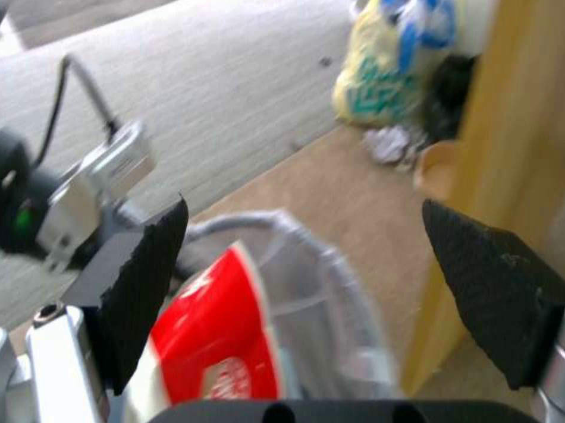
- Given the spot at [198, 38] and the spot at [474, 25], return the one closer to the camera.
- Looks like the spot at [474, 25].
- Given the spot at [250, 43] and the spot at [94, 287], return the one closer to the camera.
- Looks like the spot at [94, 287].
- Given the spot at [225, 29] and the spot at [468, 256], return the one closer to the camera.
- Looks like the spot at [468, 256].
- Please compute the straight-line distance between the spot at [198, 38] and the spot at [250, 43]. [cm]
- It's about 36 centimeters.
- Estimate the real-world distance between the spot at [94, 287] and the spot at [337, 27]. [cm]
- Roughly 171 centimeters in a straight line.
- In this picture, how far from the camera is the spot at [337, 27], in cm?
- It's about 156 centimeters away.
